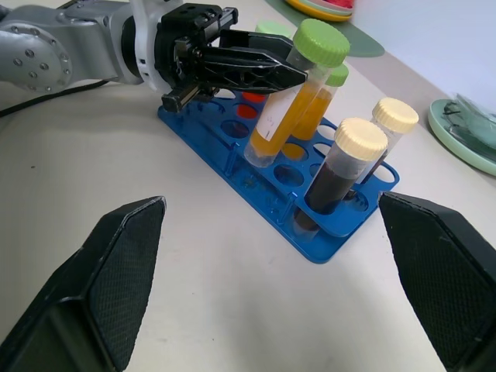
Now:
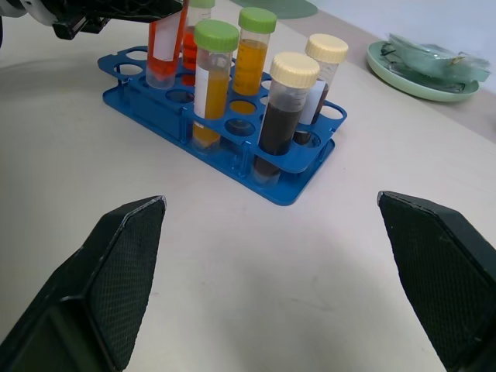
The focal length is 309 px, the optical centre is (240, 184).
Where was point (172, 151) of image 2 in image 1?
[215, 181]
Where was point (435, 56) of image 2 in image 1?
out of view
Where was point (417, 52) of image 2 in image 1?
[484, 121]
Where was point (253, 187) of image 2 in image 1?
[288, 237]
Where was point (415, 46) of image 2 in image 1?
[483, 115]
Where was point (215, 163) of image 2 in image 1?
[256, 203]
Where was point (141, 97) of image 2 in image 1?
[197, 122]
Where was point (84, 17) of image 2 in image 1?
moved
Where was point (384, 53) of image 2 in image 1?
[446, 112]
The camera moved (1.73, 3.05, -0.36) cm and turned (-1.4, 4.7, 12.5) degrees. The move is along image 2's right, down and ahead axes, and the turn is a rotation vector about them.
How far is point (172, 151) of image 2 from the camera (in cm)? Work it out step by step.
Same point in image 1: (215, 181)
Lens distortion: small
Without the rotation = (215, 181) rotated by (1.4, -4.7, -12.5) degrees = (189, 182)
Shift in y = 182 - 151 = 31 px
Pixels from centre = 182 - 184 = -2 px
Depth = (focal length * move down - pixels from centre * move ahead) / shift = (309 * 3.05 - (-2) * (-0.36)) / 31 = (942.45 - 0.72) / 31 = 941.73 / 31 = 30.4 cm
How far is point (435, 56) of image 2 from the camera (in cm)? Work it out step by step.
Same point in image 1: out of view, so can't triangulate
Depth by eye ≈ 47.2 cm
